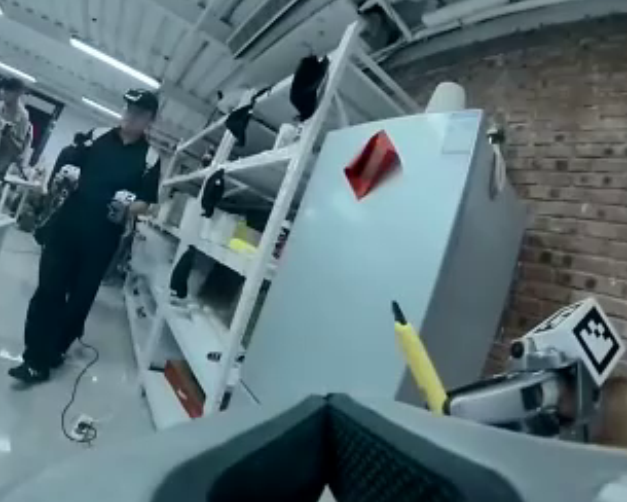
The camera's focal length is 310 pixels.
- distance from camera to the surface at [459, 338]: 0.70 metres
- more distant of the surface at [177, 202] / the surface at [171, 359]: The surface at [177, 202]
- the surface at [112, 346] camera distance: 2.06 metres
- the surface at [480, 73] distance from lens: 1.32 metres
